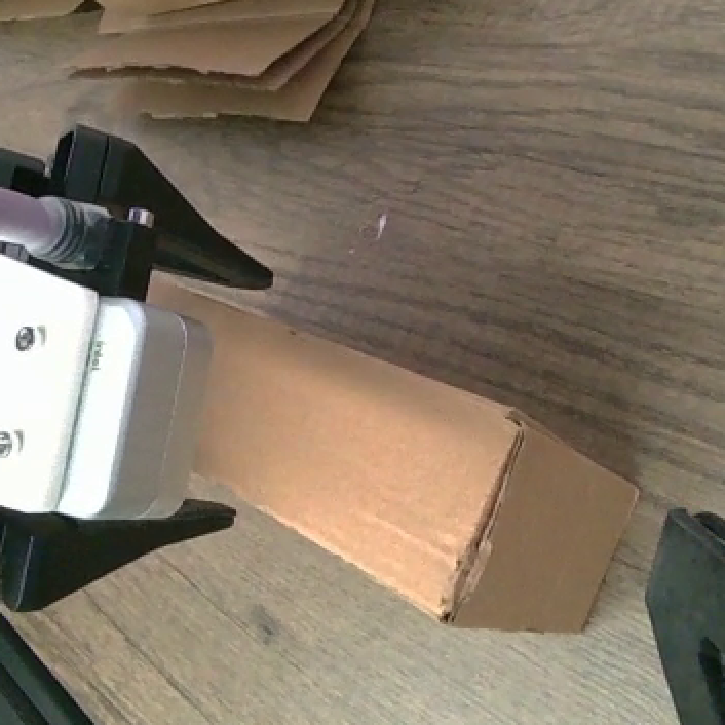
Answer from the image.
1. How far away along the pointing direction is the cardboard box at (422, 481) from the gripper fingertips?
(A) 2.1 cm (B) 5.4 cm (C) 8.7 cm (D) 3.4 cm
(C) 8.7 cm
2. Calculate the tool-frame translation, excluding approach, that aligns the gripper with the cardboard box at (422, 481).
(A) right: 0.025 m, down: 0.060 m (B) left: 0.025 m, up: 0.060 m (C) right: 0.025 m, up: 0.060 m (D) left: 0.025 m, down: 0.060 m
(A) right: 0.025 m, down: 0.060 m
